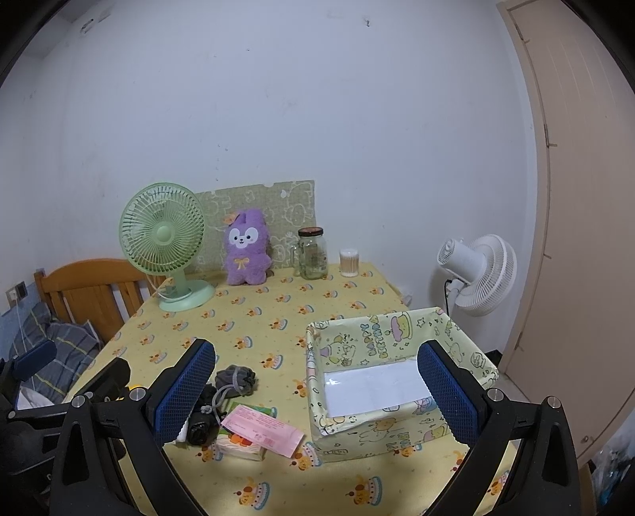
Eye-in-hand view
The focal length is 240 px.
Pick the nearer of pixel (519,237) and pixel (241,93). -> pixel (241,93)
How much is the distance from pixel (139,292) to pixel (241,93) (centimetres)? -> 79.3 cm
Find the depth of pixel (422,201). Measure in centimetres. -> 76.7 cm
If you stretched a string from pixel (199,151) straight to pixel (156,247), how long would it be (centimetres)? -> 37.4 cm
Checking: how far is pixel (519,237) from pixel (422,201) (centimetres)? -> 59.4 cm
What distance is pixel (139,292) from the camera at (centimetres)? -> 76.0 cm
what depth is pixel (229,223) at
Measure in centimetres. -> 69.9 cm
